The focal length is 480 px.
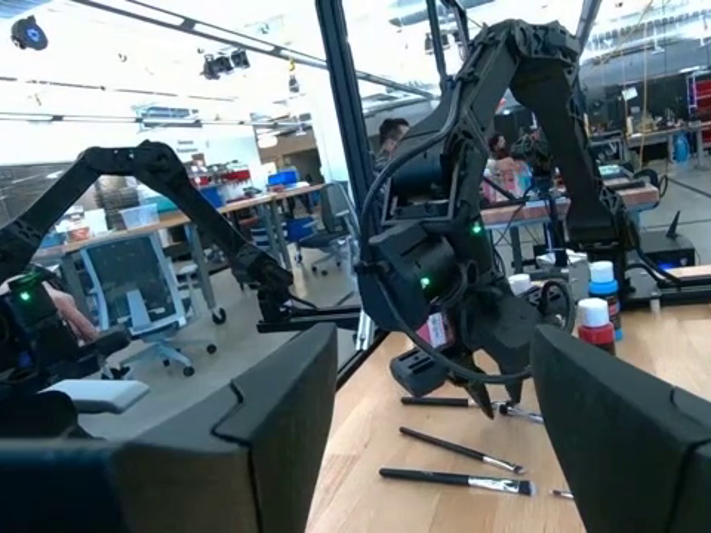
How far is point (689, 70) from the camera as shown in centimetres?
462.1

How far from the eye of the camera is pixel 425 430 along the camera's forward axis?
1.605 ft

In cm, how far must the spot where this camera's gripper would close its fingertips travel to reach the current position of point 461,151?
30.0

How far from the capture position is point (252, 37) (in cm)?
465.1

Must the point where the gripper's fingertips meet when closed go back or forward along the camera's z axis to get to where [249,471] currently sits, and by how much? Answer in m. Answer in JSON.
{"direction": "back", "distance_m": 0.049}

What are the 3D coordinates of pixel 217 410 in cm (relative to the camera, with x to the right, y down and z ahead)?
(-1.9, 2.0, 6.7)

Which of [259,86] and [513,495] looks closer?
[513,495]

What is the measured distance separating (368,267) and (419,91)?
16.542 ft

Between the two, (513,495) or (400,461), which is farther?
(400,461)

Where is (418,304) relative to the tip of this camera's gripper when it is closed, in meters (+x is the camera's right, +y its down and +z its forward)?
(0.028, 0.011, 0.254)

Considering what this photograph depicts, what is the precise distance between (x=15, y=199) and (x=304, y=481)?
5052mm

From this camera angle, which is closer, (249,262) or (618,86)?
(249,262)

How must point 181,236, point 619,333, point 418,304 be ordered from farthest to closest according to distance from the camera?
point 181,236, point 619,333, point 418,304

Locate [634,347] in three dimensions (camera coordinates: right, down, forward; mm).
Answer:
(338, 98, 553)

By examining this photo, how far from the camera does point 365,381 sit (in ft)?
2.087

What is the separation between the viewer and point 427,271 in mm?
367

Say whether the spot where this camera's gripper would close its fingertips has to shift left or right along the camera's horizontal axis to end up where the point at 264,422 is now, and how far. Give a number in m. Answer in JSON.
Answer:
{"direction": "left", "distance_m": 0.031}

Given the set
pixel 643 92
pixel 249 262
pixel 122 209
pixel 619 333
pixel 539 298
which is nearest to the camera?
pixel 539 298

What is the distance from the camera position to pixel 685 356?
0.507 metres

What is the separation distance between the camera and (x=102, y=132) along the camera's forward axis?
4.690 m

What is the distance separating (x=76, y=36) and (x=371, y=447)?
5.233m

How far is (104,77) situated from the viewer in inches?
183.59

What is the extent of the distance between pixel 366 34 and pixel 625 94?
274.9 cm

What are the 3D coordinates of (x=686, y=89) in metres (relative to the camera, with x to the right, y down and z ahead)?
(3.425, -1.833, 4.659)

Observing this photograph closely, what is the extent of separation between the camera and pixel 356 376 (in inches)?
25.94

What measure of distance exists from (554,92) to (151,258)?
3.313 meters

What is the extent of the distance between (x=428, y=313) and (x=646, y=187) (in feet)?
5.836
